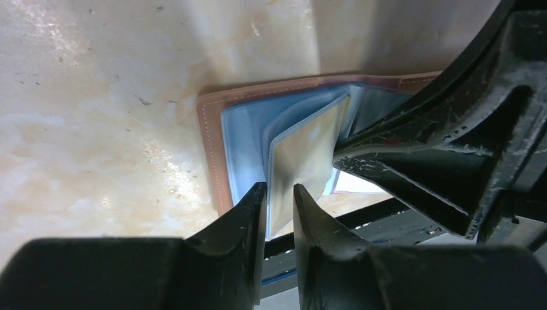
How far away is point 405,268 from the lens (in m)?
0.03

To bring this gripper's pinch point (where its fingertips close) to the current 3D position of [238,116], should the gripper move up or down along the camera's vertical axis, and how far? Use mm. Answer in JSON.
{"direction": "up", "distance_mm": 38}

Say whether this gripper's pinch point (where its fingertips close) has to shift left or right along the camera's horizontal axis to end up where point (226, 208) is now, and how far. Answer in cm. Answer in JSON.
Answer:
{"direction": "left", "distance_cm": 3.7}

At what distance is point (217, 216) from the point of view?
0.20 meters

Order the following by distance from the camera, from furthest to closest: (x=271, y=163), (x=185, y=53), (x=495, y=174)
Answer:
(x=271, y=163) > (x=185, y=53) > (x=495, y=174)

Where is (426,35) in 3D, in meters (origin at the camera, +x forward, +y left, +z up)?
(0.134, -0.072, 0.058)

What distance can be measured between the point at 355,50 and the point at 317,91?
0.03 metres

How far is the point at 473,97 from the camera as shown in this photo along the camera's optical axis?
0.252ft

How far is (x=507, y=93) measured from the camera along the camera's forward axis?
65 millimetres

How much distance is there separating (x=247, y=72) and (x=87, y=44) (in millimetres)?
60

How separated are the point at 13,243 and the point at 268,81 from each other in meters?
0.18

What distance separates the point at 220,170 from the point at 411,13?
12.6 cm

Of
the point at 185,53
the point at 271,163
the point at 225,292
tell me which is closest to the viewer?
the point at 225,292

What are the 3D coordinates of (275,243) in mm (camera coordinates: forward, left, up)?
(278, 3, -88)

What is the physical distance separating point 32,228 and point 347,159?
18.6 centimetres

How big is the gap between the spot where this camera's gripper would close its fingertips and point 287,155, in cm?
2.0

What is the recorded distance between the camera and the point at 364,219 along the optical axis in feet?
0.95

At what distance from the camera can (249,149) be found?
15.6cm

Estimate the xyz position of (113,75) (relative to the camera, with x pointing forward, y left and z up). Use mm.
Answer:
(108, 64, 31)

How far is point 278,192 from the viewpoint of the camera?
0.17 metres

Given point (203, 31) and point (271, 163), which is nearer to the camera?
point (203, 31)

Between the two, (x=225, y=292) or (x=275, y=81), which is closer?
(x=225, y=292)

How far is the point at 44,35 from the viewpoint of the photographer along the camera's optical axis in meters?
0.09

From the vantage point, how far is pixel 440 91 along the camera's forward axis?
10.8 cm

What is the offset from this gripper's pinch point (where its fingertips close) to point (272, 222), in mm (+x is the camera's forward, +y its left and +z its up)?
(39, 4, -26)

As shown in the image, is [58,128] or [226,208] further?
[226,208]

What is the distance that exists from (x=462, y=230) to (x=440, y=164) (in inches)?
1.39
